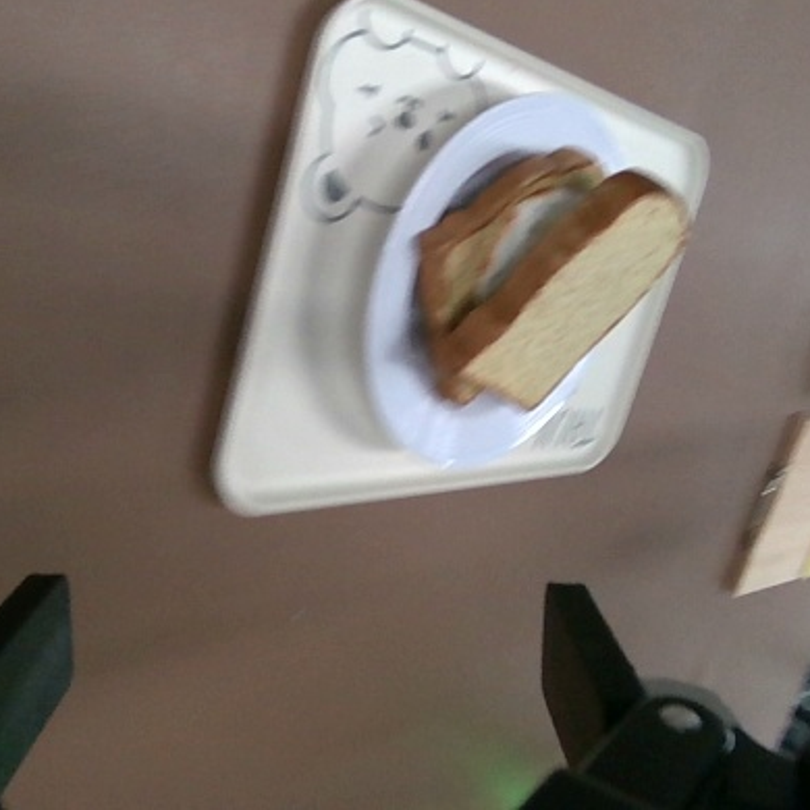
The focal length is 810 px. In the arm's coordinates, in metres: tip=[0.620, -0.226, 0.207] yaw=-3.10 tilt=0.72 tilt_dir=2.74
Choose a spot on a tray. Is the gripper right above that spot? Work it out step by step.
Tray: at (293, 418)
Where the gripper would land: (1, 331)
Error right in the picture ≈ 0.136 m
Error up in the picture ≈ -0.088 m
Picture right, in the arm's axes = (cos(yaw), sin(yaw)) = (cos(-3.10), sin(-3.10)) = (-0.999, -0.042)
Picture up, in the arm's axes = (-sin(yaw), cos(yaw)) = (0.042, -0.999)
Move = error right * picture right + error up * picture up = 0.136 * (-0.999, -0.042) + (-0.088) * (0.042, -0.999) = (-0.140, 0.082) m
Target = tip + move = (0.620, -0.226) + (-0.140, 0.082) = (0.480, -0.144) m
Distance to move = sqrt((-0.140)^2 + 0.082^2) = 0.162 m
Lined up (within 0.02 m)? 0.162 >= 0.02, so no
